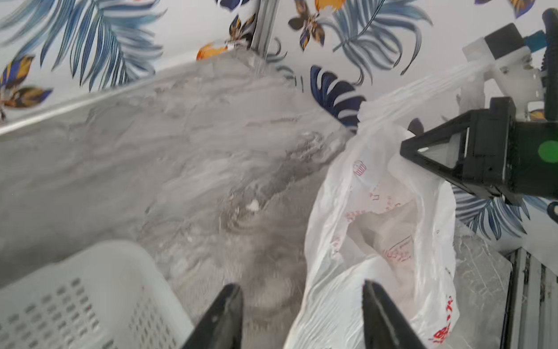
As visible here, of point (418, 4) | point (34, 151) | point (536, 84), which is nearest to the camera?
point (536, 84)

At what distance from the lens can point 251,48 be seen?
2.528ft

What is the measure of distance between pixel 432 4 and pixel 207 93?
1.464 feet

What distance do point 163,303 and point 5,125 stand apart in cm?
37.5

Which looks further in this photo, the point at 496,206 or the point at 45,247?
the point at 496,206

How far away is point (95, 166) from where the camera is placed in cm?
45.4

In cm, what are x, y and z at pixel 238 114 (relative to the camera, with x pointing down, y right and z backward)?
(-11.3, -7.8, -58.6)

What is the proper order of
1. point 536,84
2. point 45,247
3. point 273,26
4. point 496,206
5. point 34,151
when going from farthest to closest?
1. point 273,26
2. point 496,206
3. point 34,151
4. point 45,247
5. point 536,84

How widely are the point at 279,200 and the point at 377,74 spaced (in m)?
0.330

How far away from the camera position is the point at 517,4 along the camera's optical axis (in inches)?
15.34

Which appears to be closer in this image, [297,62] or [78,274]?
[78,274]

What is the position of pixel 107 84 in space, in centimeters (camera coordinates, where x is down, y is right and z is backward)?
(-15.5, -30.7, -55.1)

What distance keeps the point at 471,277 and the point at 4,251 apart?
653mm

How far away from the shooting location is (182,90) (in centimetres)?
58.5

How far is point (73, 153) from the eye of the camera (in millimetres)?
458

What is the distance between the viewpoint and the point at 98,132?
485mm

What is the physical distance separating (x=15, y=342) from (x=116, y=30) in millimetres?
408

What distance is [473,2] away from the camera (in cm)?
42.5

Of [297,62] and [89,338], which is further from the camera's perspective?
[297,62]

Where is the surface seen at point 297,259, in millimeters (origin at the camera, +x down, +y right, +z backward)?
(112, 29, -450)

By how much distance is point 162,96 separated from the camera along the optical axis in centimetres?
56.3

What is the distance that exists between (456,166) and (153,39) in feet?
1.783

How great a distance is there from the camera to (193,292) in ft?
1.300
